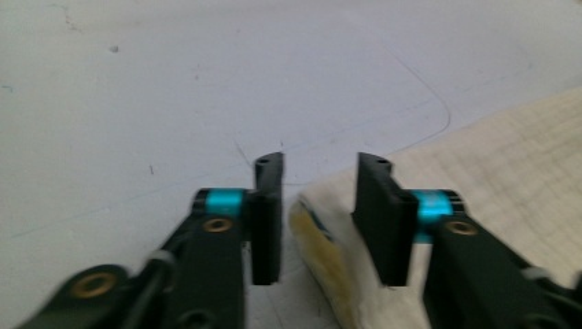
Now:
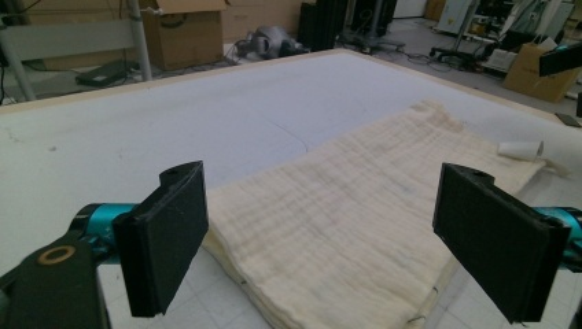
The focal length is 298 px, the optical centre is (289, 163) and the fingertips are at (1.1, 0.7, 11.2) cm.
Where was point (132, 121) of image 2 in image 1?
[214, 24]
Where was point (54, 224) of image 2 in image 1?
[108, 170]
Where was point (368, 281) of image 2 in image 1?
out of view
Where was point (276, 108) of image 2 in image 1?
[405, 40]
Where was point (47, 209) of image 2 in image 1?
[101, 144]
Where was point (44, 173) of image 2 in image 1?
[102, 85]
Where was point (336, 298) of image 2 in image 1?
out of view
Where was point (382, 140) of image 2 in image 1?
[579, 129]
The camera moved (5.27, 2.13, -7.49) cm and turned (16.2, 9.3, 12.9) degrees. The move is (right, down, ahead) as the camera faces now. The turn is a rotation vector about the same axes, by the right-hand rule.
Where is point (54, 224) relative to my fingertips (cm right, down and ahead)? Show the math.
Same point in image 1: (108, 170)
Lens distortion: small
Corrected for the turn = (108, 170) rotated by (-16.2, -9.3, -12.9) degrees = (35, 320)
Shift in y = 320 - 224 = 96 px
Pixels from centre = 320 - 163 = 157 px
Depth = (focal length * move down - pixels from centre * move ahead) / shift = (298 * 2.13 - 157 * (-7.49)) / 96 = (634.74 - (-1175.93)) / 96 = 1810.67 / 96 = 18.9 cm
Right of the camera ~ -15.1 cm
Down from the camera ~ 3.9 cm
From the fingertips = (right, down, depth) - fingertips = (-15.1, 3.9, 18.9) - (1.1, 0.7, 11.2) = (-16.2, 3.2, 7.7) cm
Between the fingers? no
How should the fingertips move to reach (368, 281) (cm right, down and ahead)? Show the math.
Same point in image 1: out of view, so can't triangulate
Depth by eye ~ 17.5 cm
Right of the camera = (x - centre x) * depth / focal length = (368 - 289) * 17.5 / 298 = 4.6 cm
Down from the camera = (y - centre y) * depth / focal length = (281 - 163) * 17.5 / 298 = 6.9 cm
From the fingertips = (right, down, depth) - fingertips = (4.6, 6.9, 17.5) - (1.1, 0.7, 11.2) = (3.5, 6.2, 6.3) cm
Between the fingers? no
